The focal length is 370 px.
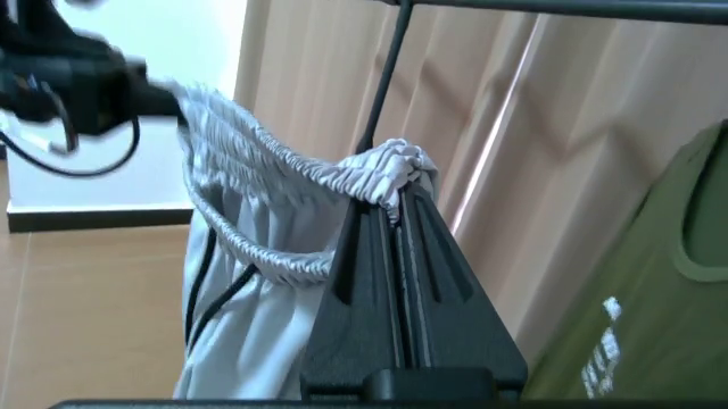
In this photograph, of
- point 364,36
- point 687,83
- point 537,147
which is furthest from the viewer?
point 364,36

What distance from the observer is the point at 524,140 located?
0.65 meters

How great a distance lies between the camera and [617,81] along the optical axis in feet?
1.74

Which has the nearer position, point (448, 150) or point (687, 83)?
point (687, 83)

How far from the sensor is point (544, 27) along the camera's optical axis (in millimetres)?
596

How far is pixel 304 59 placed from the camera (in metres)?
1.09

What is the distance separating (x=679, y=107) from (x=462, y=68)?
1.134 feet

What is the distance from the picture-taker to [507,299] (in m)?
0.69

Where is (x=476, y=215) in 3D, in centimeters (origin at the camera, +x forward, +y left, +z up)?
(73.6, -22.6, -1.7)

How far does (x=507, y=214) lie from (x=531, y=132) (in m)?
0.15

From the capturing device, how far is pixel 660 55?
492 millimetres

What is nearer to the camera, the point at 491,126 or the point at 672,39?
the point at 672,39

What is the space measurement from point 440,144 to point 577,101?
262 millimetres

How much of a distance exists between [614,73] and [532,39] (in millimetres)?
142

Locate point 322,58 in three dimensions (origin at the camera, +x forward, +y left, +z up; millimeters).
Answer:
(1029, 112, 415)

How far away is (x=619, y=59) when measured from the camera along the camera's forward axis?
525 mm

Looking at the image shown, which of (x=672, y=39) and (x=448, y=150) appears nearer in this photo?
(x=672, y=39)

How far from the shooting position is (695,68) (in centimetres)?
46.6

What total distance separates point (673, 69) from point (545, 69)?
171 mm

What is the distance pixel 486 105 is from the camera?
0.68m

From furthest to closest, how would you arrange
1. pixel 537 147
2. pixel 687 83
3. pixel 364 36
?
pixel 364 36 → pixel 537 147 → pixel 687 83

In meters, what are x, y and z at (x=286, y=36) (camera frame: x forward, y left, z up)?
(1.147, 0.239, 0.531)

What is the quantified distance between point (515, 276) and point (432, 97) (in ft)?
1.29
